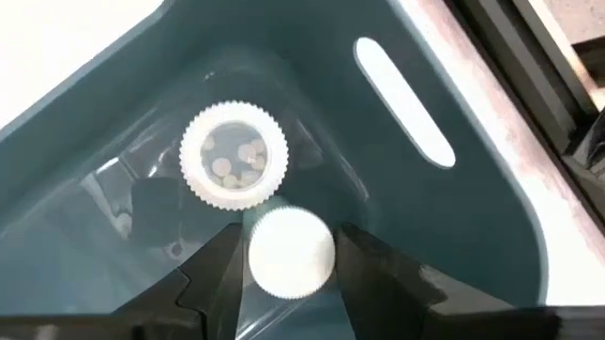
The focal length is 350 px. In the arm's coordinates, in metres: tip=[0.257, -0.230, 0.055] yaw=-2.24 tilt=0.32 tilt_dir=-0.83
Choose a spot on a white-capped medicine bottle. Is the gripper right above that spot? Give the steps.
White-capped medicine bottle: pixel (289, 256)
Going straight down, the gripper lands at: (295, 241)
Gap right in the image: about -0.004 m
Gap up in the image: about 0.000 m
Image right, in the arm's axes = (cos(yaw), sin(yaw)) = (cos(-2.24), sin(-2.24)) = (-0.620, -0.784)
Image up, in the arm's axes = (-sin(yaw), cos(yaw)) = (0.784, -0.620)
Move = gap right * image right + gap up * image up = -0.004 * (-0.620, -0.784) + 0.000 * (0.784, -0.620) = (0.002, 0.003) m
New position = tip + move = (0.257, -0.230) + (0.002, 0.003) = (0.259, -0.227) m
Length of the move = sqrt(0.002^2 + 0.003^2) = 0.004 m
Lined up (within 0.02 m)? 0.004 < 0.02, so yes
